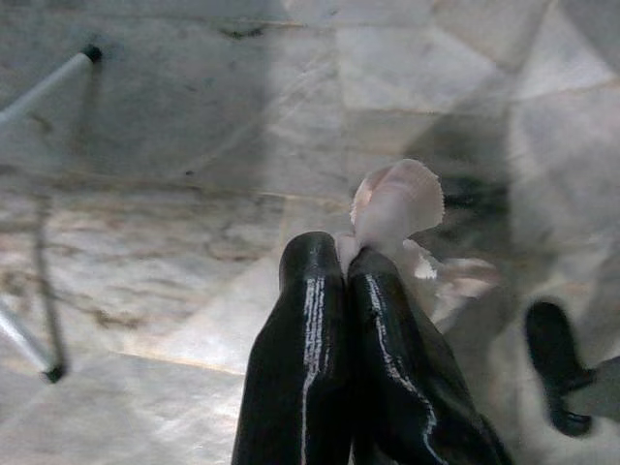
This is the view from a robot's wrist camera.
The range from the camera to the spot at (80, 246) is 72.2 cm.
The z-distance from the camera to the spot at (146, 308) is 69.6 cm.
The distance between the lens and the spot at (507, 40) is 67.3 cm.
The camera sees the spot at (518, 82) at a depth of 66.7 cm.
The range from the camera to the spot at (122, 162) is 73.6 cm.
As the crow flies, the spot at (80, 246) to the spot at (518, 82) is 84.2 cm.
